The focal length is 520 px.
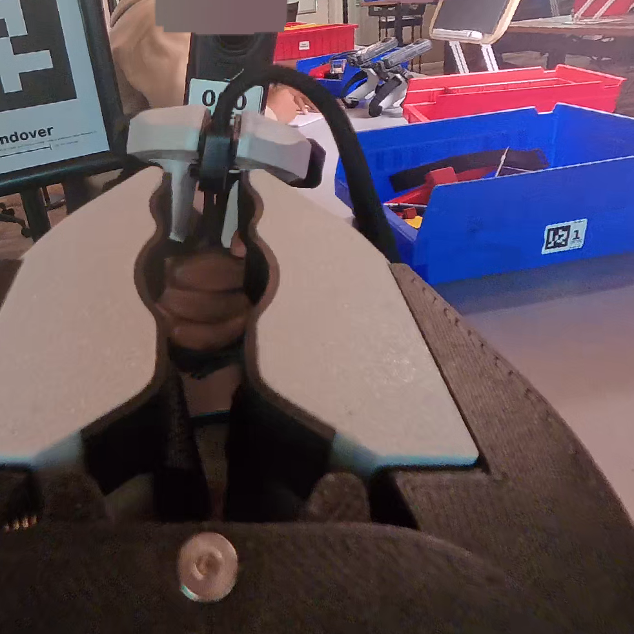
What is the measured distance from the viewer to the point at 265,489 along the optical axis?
0.327 metres

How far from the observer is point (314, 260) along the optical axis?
9.7cm

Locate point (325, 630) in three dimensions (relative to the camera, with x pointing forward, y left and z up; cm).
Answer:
(5.4, 0.1, -2.6)

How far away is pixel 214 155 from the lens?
13.3 cm

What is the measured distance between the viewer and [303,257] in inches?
3.82

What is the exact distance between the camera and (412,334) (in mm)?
88

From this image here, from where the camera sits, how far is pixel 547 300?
0.500 m

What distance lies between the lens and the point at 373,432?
74mm

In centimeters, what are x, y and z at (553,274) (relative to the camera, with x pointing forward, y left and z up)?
(53.8, -20.7, 5.1)

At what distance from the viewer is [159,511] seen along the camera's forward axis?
0.311 meters

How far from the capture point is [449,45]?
135.0 cm
